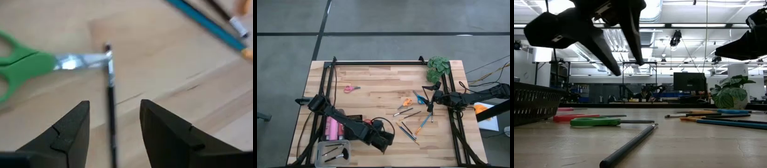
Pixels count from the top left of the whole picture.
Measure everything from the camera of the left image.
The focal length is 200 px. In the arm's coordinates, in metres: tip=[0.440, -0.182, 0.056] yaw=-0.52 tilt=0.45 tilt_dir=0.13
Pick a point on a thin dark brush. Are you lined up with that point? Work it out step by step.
Thin dark brush: at (110, 105)
Where the gripper would land: (80, 89)
Gap right in the image ≈ 0.027 m
Gap up in the image ≈ -0.017 m
Image right, in the arm's axes = (cos(yaw), sin(yaw)) = (cos(-0.52), sin(-0.52)) = (0.868, -0.497)
Image up, in the arm's axes = (-sin(yaw), cos(yaw)) = (0.497, 0.868)
Move = gap right · image right + gap up · image up = 0.027 · (0.868, -0.497) + (-0.017) · (0.497, 0.868) = (0.015, -0.028) m
New position = tip + move = (0.440, -0.182) + (0.015, -0.028) = (0.455, -0.210) m
Distance to move = √(0.015² + (-0.028)²) = 0.032 m
Lined up (within 0.02 m)? 0.032 ≥ 0.02, so no
